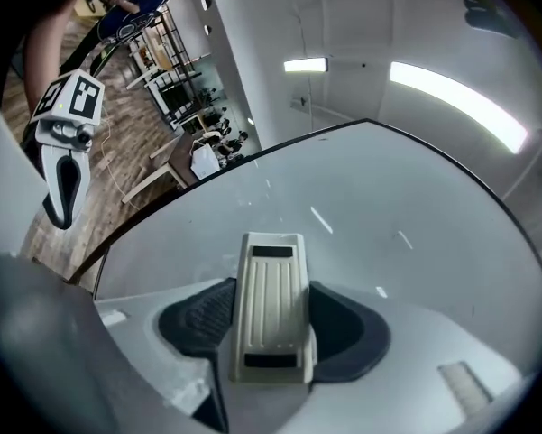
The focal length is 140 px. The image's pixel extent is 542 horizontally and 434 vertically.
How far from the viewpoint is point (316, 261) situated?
0.13m

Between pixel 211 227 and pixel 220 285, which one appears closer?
pixel 220 285

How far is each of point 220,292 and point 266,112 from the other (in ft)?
14.78

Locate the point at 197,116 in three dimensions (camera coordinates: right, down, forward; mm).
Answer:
(-2284, -3089, 3358)

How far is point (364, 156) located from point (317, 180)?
0.12 meters

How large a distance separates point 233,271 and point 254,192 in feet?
0.41

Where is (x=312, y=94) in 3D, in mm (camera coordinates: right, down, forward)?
(996, -2962, 2530)

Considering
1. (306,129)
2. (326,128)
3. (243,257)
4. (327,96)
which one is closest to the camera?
(243,257)

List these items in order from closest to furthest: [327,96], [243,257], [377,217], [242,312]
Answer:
[242,312] → [243,257] → [377,217] → [327,96]

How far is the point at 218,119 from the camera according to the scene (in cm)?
378.0

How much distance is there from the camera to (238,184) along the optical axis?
24.3 centimetres

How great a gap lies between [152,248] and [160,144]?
125.80 inches

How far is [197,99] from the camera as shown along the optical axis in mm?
3107

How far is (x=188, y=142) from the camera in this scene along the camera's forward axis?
1670mm

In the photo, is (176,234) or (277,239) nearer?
(277,239)

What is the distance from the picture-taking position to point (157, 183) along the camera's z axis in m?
1.79

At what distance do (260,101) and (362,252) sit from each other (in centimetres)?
443.6

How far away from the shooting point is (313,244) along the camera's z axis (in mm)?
139

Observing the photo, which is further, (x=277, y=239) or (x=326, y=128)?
(x=326, y=128)

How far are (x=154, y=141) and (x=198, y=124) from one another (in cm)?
235.4

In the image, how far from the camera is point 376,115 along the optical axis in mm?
1609

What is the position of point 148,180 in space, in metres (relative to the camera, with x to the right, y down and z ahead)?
(-1.215, -0.356, 1.060)

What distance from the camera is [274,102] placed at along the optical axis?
10.417 feet
